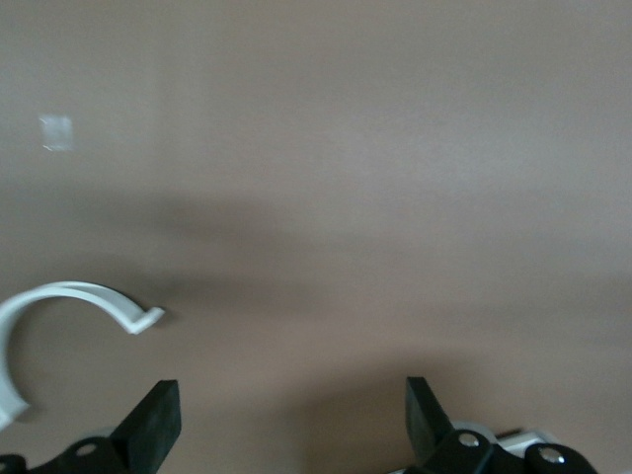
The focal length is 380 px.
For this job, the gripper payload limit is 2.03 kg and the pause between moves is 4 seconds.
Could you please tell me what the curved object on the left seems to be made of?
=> It seems to be made of plastic.
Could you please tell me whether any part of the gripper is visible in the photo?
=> Yes, parts of the gripper are visible along the bottom edge.
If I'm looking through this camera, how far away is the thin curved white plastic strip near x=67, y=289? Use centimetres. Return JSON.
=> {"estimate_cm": 35.6}
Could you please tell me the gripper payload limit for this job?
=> The gripper payload limit for this job is 2.03 kg.
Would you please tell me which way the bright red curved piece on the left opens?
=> The curved piece on the left is actually white rather than red, and it opens toward the lower right.
